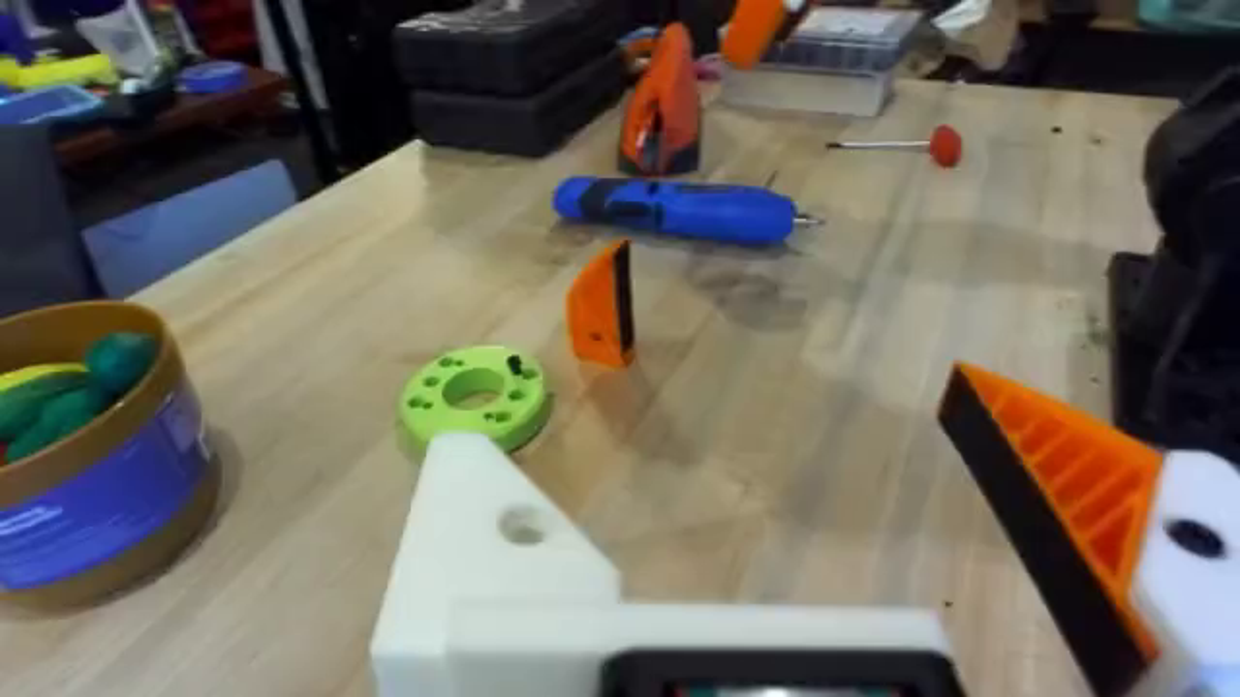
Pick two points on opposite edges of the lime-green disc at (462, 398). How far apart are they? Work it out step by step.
Real span: about 8.8 cm
Opposite edges: (401, 400), (548, 397)
Span in pixels = sqrt((548 - 401)^2 + (400 - 397)^2) = 147 px
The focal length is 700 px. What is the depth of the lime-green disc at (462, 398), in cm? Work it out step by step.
Distance from the camera = focal length * real span / span in pixels = 700 * 8.8 / 147 = 41.9 cm
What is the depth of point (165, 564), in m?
0.359
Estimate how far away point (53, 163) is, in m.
0.959
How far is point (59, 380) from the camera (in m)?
0.342
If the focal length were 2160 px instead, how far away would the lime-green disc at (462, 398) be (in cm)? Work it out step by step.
Distance from the camera = focal length * real span / span in pixels = 2160 * 8.8 / 147 = 129.3 cm
